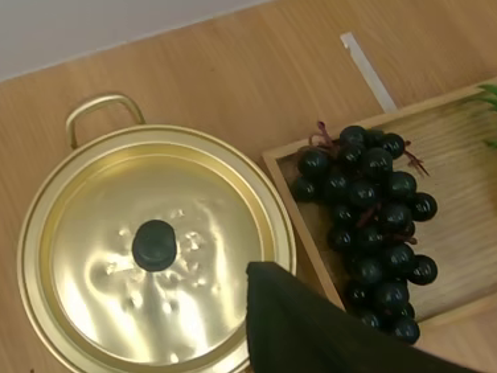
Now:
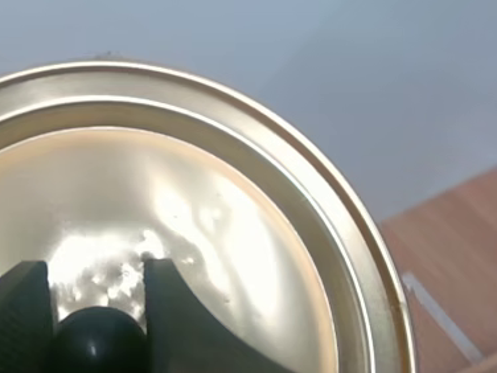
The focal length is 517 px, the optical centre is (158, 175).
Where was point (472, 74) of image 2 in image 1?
out of view
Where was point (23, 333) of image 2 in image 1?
on the gripper
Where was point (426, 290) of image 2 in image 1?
[361, 50]
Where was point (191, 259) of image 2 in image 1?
out of view
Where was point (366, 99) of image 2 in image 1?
out of view
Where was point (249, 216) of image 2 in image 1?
out of view
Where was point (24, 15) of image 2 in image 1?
out of view
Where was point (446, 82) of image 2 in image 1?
out of view
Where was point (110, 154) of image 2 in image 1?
out of view
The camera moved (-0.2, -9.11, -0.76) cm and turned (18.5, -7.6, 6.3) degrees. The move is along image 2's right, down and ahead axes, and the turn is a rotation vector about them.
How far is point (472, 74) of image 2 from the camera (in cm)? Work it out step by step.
Same point in image 1: out of view, so can't triangulate
Depth by eye ≈ 39.7 cm
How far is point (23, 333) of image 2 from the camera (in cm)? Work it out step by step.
Same point in image 1: it moves with the camera, so can't triangulate
Depth by eye ≈ 10.3 cm
